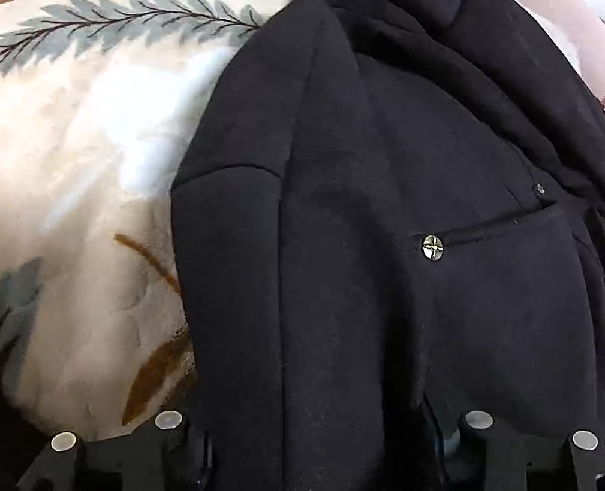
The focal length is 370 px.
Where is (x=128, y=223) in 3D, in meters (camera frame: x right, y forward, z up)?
(-0.065, 0.128, 0.009)

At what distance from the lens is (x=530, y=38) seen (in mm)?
231

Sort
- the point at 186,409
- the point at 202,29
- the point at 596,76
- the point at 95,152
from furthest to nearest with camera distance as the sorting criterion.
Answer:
the point at 596,76, the point at 202,29, the point at 95,152, the point at 186,409

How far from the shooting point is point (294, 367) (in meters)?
0.089

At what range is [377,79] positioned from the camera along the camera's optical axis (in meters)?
0.191

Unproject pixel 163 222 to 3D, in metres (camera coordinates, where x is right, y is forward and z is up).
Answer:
(-0.053, 0.134, 0.009)

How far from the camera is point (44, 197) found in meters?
0.116

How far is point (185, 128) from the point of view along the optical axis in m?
0.155

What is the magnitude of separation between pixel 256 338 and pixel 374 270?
0.040 meters

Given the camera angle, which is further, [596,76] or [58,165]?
[596,76]

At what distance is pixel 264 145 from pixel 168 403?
0.094 m

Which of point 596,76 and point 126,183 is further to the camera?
point 596,76

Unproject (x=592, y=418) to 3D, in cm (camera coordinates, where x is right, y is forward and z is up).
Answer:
(12.5, 11.0, -7.6)

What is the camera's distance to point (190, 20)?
19.0 cm

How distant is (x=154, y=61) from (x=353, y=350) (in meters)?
0.166

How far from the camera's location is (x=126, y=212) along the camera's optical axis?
12.9cm

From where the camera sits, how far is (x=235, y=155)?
0.350 feet

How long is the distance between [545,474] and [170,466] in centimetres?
8.2

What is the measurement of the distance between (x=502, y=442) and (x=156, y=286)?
4.63 inches

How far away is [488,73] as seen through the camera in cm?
21.8

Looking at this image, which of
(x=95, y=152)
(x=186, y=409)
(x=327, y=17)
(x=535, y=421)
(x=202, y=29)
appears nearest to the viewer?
(x=186, y=409)

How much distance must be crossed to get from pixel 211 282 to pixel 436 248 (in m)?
0.084

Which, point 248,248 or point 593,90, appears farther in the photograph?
point 593,90
